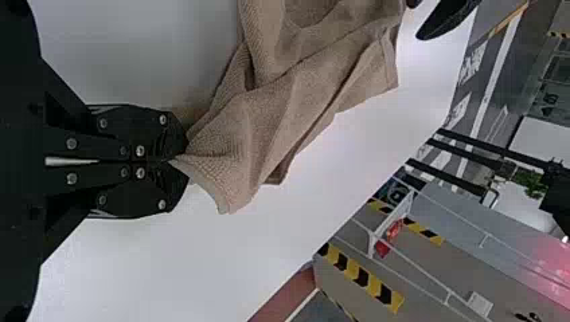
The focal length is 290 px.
**Question:** Given the spot at (x=460, y=164) and the towel @ (x=269, y=114), return the one farther from the camera.
**Answer:** The spot at (x=460, y=164)

**Question:** What distance is the spot at (x=141, y=242) from the camera at? (Unit: centimetres) No need to be exact.
**Answer:** 29 cm

**Question:** As seen in the photo, which lies farther from the camera: the spot at (x=39, y=19) or the spot at (x=168, y=59)?
**Answer:** The spot at (x=168, y=59)

**Question:** Please give distance of the towel @ (x=269, y=114) from the spot at (x=510, y=75). (Unit: centimetres) No need to be exact.
**Answer:** 681 cm

**Question:** distance from camera to the spot at (x=510, y=75)? (Unit: centimetres) No need to be exact.
**Answer:** 542 cm

**Question:** Find the depth of the spot at (x=88, y=201). (Unit: centimetres) No need to be exact.
**Answer:** 15 cm

**Question:** How far is the spot at (x=483, y=291) from where the picture was taken? (Unit: centimetres) No need to be exact.
**Answer:** 194 cm

